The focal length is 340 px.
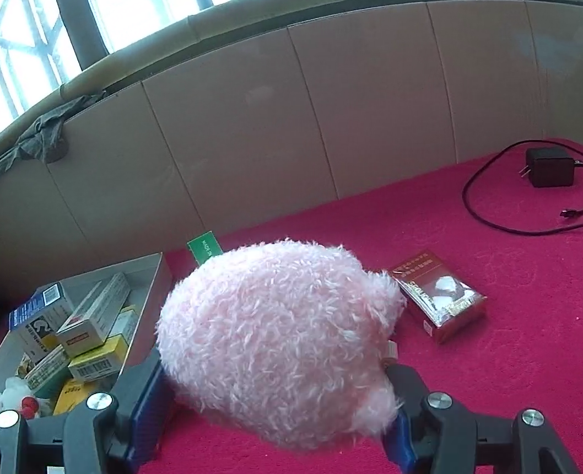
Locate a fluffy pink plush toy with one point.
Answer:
(279, 345)

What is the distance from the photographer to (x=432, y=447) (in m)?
0.06

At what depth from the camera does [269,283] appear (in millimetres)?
88

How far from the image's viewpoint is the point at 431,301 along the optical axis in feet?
0.83

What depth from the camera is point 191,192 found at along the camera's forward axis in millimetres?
460

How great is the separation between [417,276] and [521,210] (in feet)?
0.61

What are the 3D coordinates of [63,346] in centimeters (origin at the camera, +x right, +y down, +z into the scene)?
(-21.6, 10.4, 25.7)

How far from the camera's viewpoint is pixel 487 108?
43.1cm

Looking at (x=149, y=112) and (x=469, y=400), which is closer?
(x=469, y=400)

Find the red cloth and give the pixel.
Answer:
(548, 396)

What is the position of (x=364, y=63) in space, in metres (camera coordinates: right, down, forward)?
(0.098, -0.226, 0.395)

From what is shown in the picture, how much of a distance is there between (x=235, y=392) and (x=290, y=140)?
1.303 feet

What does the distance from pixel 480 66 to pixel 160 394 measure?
0.54 metres

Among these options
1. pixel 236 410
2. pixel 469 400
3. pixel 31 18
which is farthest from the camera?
pixel 31 18

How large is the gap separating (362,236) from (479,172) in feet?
0.69

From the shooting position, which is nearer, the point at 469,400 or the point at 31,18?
the point at 469,400

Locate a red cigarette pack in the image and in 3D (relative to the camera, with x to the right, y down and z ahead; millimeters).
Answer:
(437, 301), at (117, 51, 250)

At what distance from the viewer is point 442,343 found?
0.790 feet

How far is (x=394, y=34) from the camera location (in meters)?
0.38

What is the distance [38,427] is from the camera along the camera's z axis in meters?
0.06

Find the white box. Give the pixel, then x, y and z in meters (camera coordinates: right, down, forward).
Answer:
(154,279), at (-0.157, 0.049, 0.366)
